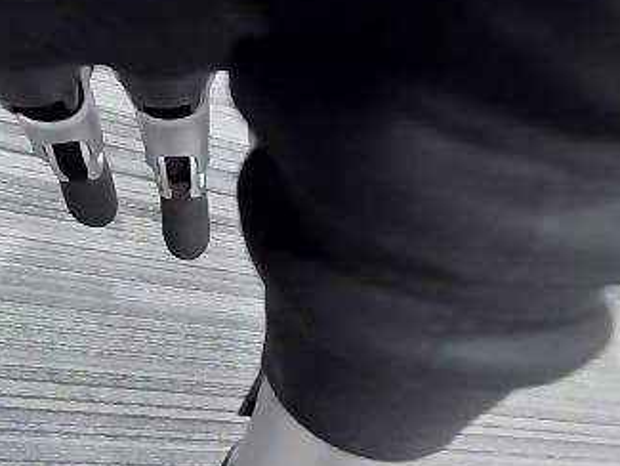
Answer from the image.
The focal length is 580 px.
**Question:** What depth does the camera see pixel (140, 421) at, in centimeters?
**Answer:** about 53.1 centimeters

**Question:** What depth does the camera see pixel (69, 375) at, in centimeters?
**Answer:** about 51.6 centimeters

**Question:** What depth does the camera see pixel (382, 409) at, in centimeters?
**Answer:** about 8.5 centimeters

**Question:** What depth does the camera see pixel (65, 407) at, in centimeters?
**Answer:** about 50.8 centimeters

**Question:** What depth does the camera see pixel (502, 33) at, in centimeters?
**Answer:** about 5.4 centimeters

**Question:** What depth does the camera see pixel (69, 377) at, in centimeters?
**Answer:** about 51.5 centimeters

